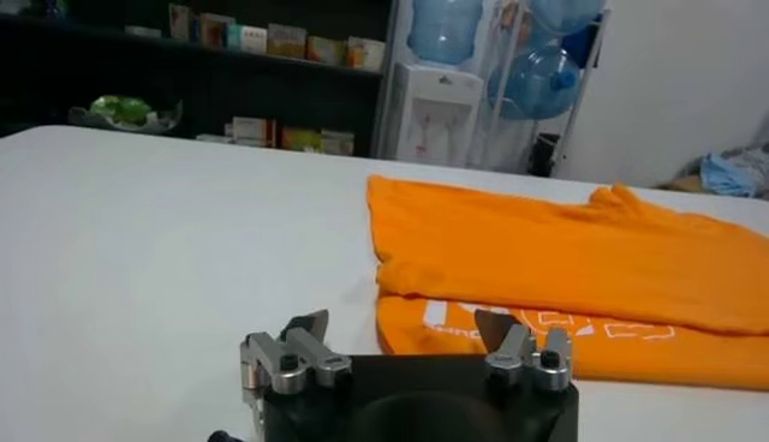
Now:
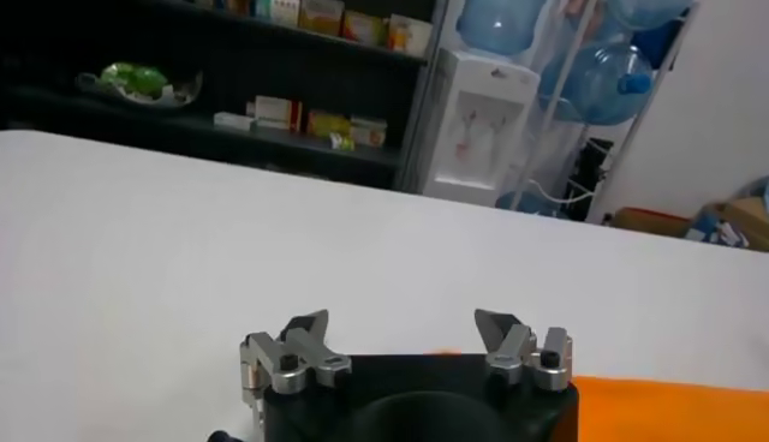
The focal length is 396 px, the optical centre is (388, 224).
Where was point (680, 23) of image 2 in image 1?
[596, 27]
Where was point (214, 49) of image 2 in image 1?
[192, 79]
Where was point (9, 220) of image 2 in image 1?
[71, 171]
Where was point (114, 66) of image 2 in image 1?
[102, 99]
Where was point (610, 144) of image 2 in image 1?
[557, 137]
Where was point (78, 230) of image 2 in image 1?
[116, 175]
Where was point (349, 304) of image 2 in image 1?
[298, 206]
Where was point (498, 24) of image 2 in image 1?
[442, 38]
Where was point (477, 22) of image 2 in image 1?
[424, 37]
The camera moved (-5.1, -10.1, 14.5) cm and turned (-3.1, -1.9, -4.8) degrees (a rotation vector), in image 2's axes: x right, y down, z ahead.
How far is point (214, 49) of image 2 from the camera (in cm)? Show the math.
In image 1: (192, 79)
Lens distortion: small
Corrected for the turn = (192, 79) rotated by (3.1, 1.9, 4.8) degrees = (218, 41)
Parallax in y = 41 - 49 = -8 px, too small to triangulate
Depth ≈ 151.4 cm
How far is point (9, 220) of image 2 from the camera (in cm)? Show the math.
In image 1: (71, 171)
Lens distortion: small
Corrected for the turn = (71, 171) rotated by (3.1, 1.9, 4.8) degrees = (95, 125)
Parallax in y = 125 - 220 = -95 px
Pixels from centre = 125 - 224 = -99 px
Depth = (focal length · move down - pixels from centre · move ahead) / parallax = (396 · (-10.1) - (-99) · 14.5) / (-95) = (-3999.6 - (-1435.5)) / (-95) = -2564.1 / (-95) = 27.0 cm
